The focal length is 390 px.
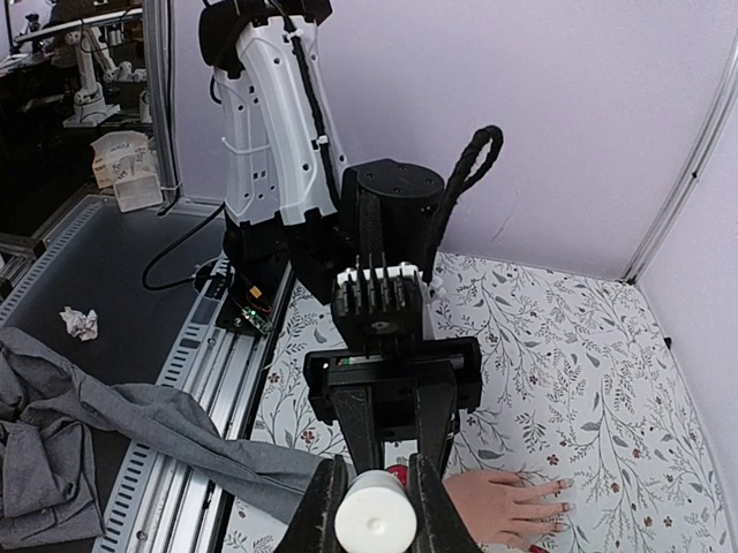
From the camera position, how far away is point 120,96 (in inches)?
41.37

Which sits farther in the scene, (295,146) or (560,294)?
(560,294)

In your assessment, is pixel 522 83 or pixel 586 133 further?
pixel 586 133

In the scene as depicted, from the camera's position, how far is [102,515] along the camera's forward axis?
0.993ft

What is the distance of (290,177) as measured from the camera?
0.310 metres

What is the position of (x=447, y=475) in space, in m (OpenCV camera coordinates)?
(0.090, 0.234, 0.411)

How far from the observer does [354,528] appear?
6.2 centimetres

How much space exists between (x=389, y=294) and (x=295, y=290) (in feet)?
1.531

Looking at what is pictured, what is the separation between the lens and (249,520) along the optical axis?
343 millimetres

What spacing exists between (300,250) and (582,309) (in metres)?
0.563

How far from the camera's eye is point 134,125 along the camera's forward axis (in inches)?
39.67

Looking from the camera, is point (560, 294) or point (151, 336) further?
point (560, 294)

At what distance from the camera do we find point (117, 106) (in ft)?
3.473

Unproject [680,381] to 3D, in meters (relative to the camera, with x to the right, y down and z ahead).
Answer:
(0.563, 0.196, 0.540)

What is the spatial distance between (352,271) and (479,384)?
4.23 inches

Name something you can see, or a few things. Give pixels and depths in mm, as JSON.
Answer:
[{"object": "white cap", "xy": [375, 520], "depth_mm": 64}]

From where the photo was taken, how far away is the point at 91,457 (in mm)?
344

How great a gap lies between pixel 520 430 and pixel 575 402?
0.366ft
